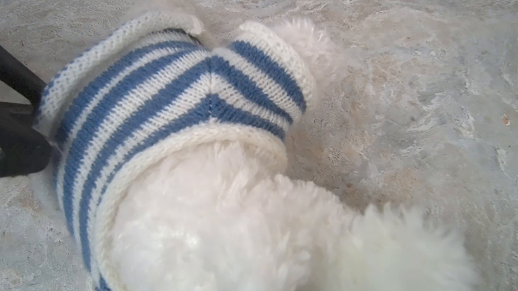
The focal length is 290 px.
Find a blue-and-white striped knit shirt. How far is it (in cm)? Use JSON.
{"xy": [179, 94], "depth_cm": 11.9}
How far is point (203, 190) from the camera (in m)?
0.106
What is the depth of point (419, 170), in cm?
25.9
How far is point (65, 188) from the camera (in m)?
0.124
